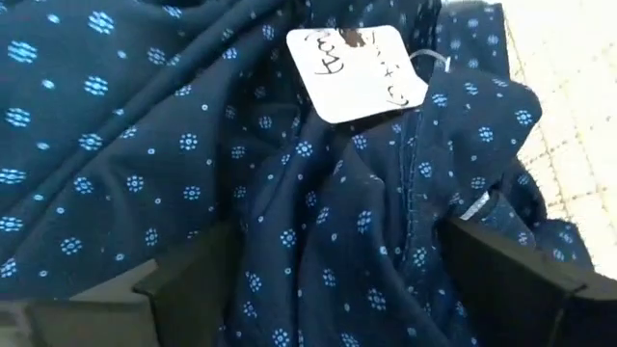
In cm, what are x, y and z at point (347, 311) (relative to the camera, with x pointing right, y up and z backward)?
(0.9, -3.8, -8.6)

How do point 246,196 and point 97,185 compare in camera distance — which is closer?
point 97,185

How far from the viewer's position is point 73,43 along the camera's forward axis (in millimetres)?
88

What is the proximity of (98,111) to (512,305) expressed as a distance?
0.380 feet

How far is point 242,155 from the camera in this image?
3.97 inches

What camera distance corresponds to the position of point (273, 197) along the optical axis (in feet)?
0.306

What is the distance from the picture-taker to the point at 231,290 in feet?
0.311

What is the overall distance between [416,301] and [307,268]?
0.107 feet

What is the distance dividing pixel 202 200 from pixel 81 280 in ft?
0.124

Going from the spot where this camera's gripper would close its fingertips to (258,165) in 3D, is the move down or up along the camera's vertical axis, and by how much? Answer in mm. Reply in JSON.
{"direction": "up", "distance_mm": 21}

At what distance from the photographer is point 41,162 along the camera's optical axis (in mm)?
81

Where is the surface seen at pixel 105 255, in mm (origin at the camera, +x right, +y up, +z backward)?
(-57, -22, -84)

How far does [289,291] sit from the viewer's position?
0.286 feet

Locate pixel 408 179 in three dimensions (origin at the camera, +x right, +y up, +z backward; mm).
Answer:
(28, -2, -92)

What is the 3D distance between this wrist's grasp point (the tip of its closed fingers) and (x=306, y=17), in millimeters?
76

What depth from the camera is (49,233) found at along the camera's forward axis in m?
0.079

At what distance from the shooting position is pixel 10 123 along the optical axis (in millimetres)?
77

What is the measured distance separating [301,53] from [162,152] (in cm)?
5.5

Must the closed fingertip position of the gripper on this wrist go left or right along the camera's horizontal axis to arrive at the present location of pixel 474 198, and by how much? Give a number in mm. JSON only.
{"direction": "right", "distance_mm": 41}

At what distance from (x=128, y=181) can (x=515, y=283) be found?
0.098 metres

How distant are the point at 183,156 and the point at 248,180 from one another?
2.3 centimetres

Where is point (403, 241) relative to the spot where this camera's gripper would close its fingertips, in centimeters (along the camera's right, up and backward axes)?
(1.5, -0.1, 2.1)

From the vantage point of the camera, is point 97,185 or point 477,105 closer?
point 97,185

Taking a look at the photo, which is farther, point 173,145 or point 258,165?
point 258,165

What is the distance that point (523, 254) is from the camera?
73 mm
